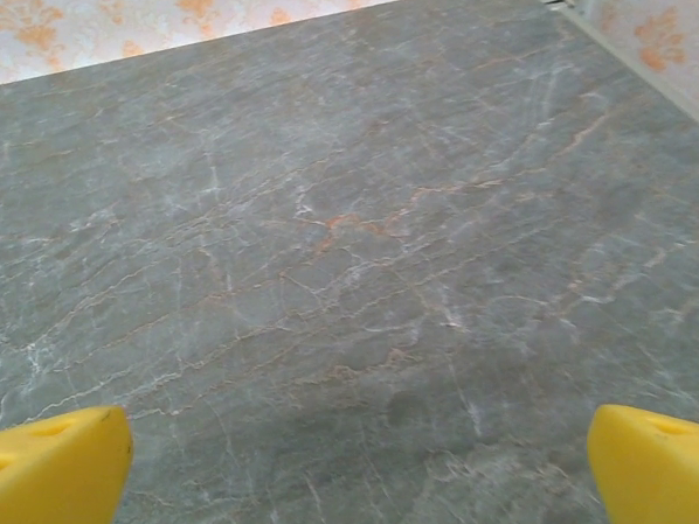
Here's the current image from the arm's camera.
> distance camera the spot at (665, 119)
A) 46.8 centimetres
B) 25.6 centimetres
B) 25.6 centimetres
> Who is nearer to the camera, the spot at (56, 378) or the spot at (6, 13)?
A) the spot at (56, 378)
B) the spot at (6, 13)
A) the spot at (56, 378)
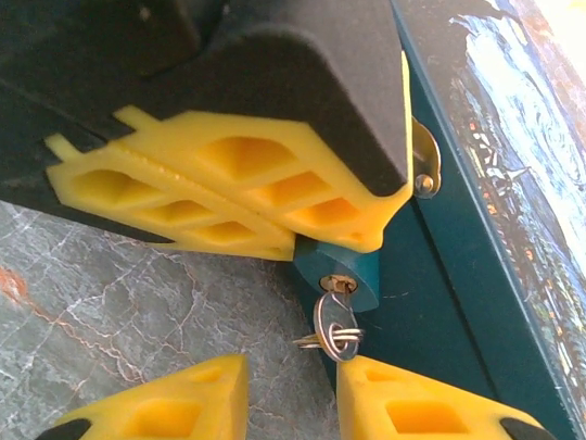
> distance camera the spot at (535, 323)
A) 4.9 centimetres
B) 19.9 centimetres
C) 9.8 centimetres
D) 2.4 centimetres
C) 9.8 centimetres
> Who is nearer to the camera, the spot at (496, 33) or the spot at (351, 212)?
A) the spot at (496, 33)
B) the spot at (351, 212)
B) the spot at (351, 212)
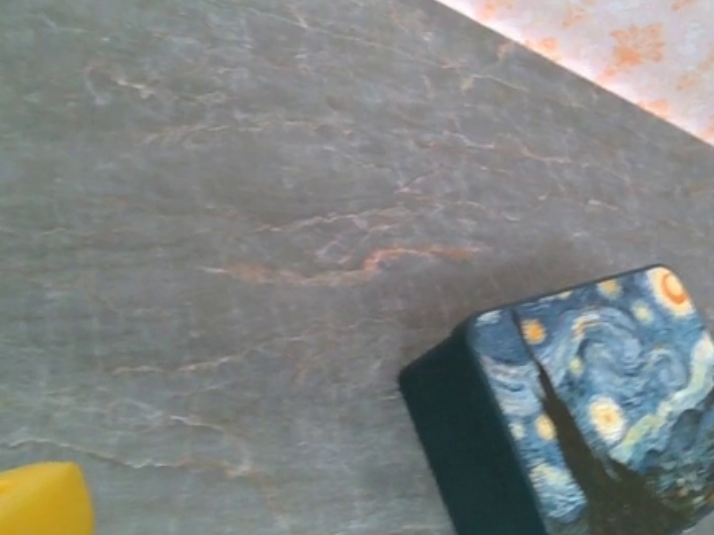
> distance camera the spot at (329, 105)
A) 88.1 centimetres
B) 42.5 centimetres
B) 42.5 centimetres
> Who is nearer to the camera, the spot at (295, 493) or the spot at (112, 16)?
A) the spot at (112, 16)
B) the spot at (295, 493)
B) the spot at (295, 493)
